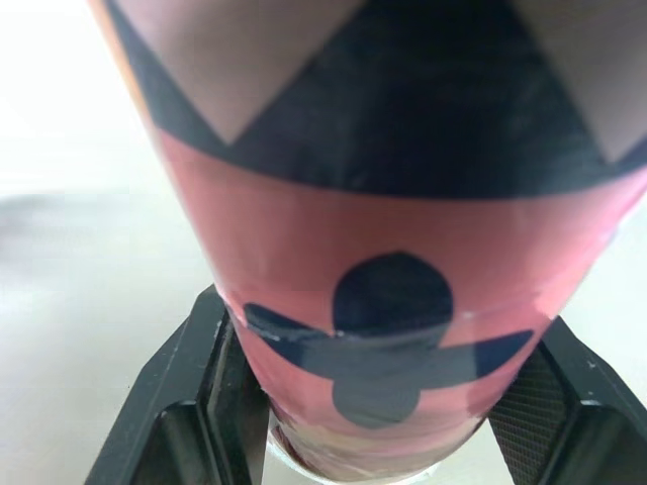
Looking through the camera, the spot at (x=513, y=401) is about 6.9 cm away.
The depth of the spot at (x=487, y=261) is 4.8 cm.
From the lens, the spot at (x=224, y=38) is about 3.7 cm away.
The image puts the spot at (x=275, y=390) at a depth of 6.1 cm.
In the comparison between the spot at (x=410, y=95) and the spot at (x=233, y=470), the closer to the camera is the spot at (x=410, y=95).
